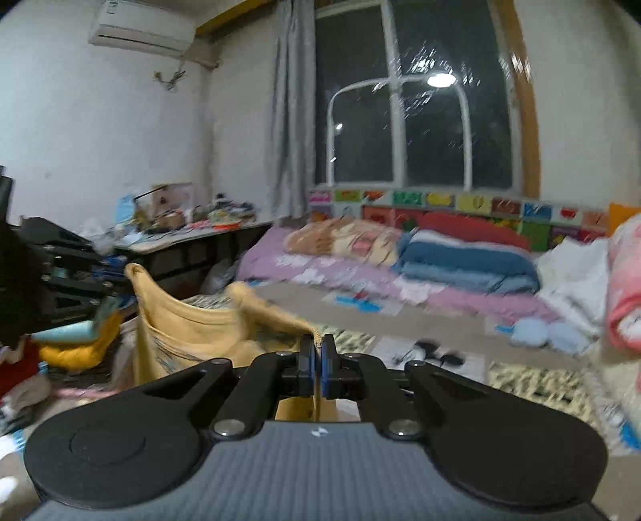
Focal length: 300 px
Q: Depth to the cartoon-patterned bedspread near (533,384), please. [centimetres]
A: 52.9 centimetres
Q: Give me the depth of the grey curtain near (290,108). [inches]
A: 62.5 inches
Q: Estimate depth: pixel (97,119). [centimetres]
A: 135.6 centimetres
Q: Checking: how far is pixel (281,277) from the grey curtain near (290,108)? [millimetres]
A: 1022 millimetres
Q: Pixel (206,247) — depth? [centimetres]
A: 230.4 centimetres
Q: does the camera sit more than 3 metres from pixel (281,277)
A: No
